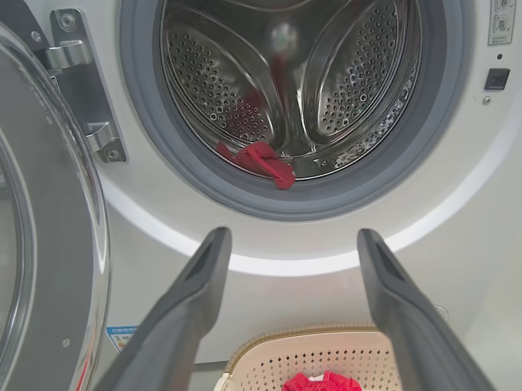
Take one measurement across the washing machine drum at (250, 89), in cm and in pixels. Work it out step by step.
True size ≈ 30.8 cm
Edges: (129, 89), (459, 89)
Apparent size = 459 - 129 = 330 px
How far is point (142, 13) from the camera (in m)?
0.25
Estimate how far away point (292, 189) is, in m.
0.40
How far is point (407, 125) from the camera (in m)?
0.34
